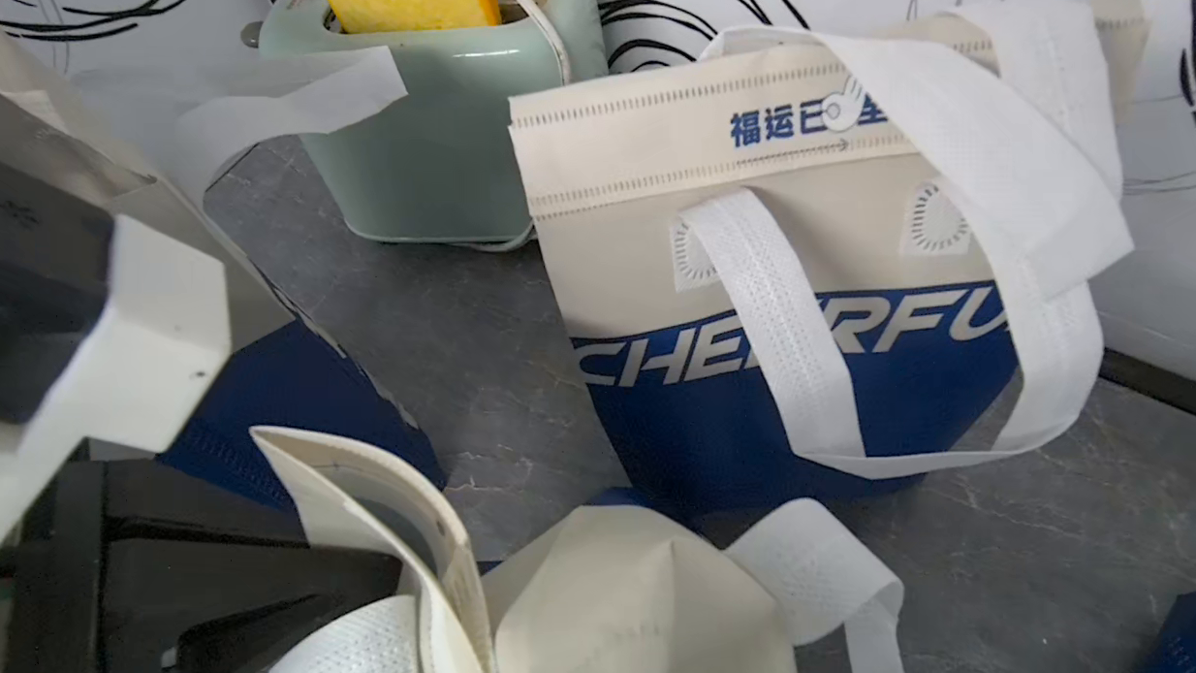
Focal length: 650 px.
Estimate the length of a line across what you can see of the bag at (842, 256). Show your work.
Real span: about 17.3 cm
Endpoints: (554, 291), (1123, 224)
Span in pixels = sqrt((1123 - 554)^2 + (291 - 224)^2) = 573 px
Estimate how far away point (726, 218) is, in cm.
21.1
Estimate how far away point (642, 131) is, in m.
0.211
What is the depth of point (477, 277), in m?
0.525
